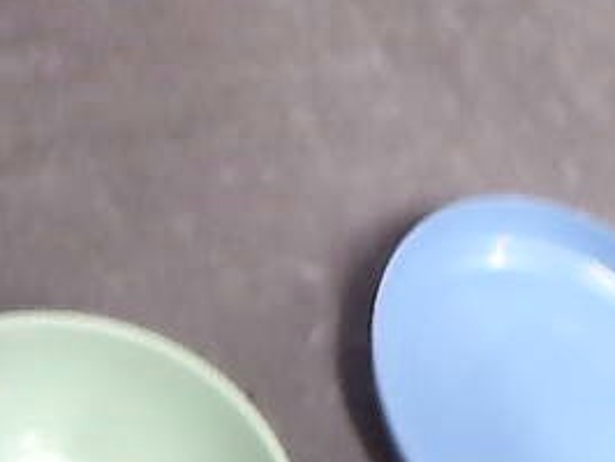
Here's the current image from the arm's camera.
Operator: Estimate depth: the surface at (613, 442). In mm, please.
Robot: That's 448 millimeters.
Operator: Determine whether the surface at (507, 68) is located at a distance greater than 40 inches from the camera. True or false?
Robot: False
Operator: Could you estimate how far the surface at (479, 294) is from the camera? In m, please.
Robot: The depth is 0.466 meters.
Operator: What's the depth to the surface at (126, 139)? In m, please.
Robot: Close to 0.443 meters.
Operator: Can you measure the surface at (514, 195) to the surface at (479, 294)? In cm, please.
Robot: It comes to 8.2 centimeters.
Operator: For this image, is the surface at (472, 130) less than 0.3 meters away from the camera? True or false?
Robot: False
